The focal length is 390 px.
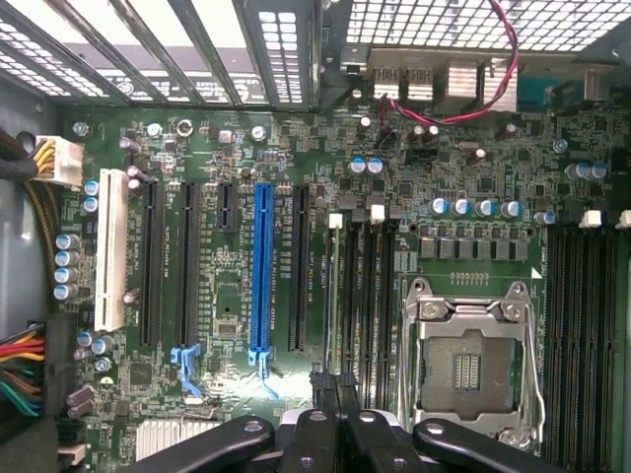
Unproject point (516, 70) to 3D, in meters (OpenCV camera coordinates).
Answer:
(0.100, -0.085, 0.192)

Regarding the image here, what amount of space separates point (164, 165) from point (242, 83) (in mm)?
69

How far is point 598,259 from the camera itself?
21.9 cm

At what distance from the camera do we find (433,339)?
0.217 metres

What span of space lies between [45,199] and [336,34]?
17.5cm

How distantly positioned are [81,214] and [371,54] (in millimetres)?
180

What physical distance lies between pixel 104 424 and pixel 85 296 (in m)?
0.074

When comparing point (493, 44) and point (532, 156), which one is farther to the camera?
point (532, 156)

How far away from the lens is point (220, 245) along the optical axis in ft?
0.722

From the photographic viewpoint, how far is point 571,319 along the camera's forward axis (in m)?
0.216

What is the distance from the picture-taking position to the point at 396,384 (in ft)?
0.715

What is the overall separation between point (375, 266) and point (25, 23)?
0.184 m

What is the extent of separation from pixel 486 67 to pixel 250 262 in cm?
15.9

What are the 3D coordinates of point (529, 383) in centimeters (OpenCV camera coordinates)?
(12.2, 8.1, 21.9)

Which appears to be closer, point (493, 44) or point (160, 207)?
point (493, 44)

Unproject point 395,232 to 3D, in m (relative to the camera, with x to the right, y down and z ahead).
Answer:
(0.044, -0.005, 0.209)

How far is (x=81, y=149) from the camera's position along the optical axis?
217 millimetres

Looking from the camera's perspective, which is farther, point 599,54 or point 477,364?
point 477,364

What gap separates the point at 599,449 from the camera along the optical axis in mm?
217

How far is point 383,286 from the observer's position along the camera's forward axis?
0.218m

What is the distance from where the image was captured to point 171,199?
220mm
